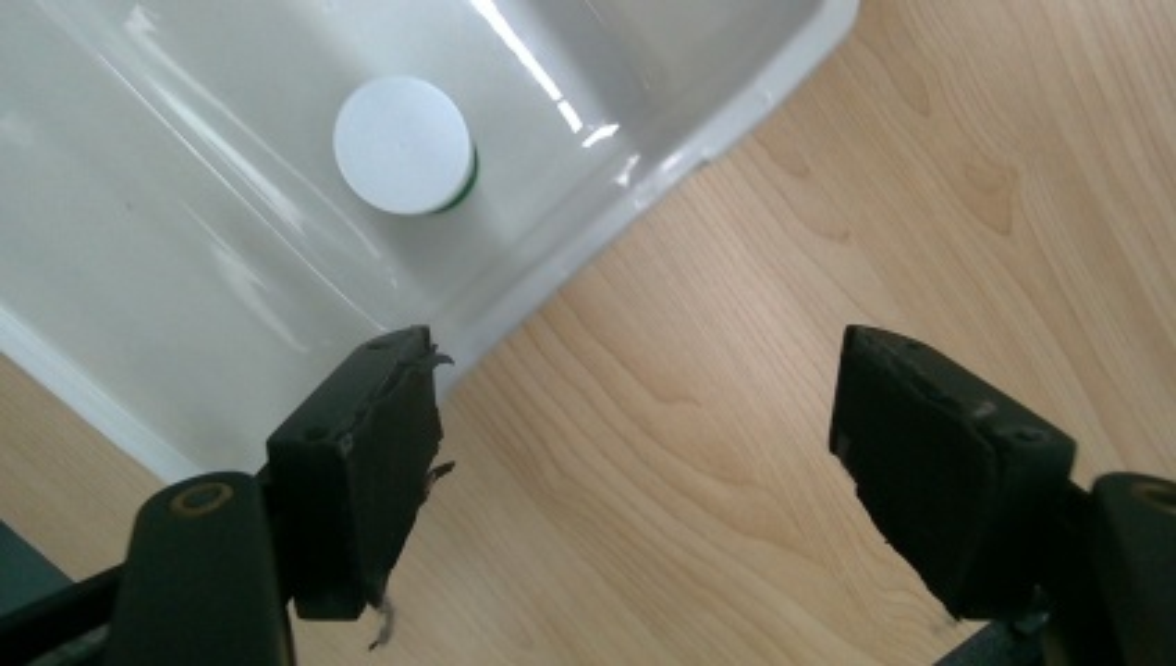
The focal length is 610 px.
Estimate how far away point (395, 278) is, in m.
0.24
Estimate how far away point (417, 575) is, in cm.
26.8
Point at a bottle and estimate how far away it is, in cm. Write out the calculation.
Pixel: (403, 145)
Opposite edges: (351, 95), (457, 201)
Size in pixels = sqrt((457 - 351)^2 + (201 - 95)^2) = 150 px
Real size ≈ 4.3 cm
Depth = focal length * real size / size in pixels = 610 * 4.3 / 150 = 17.5 cm
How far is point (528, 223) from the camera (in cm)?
24.2
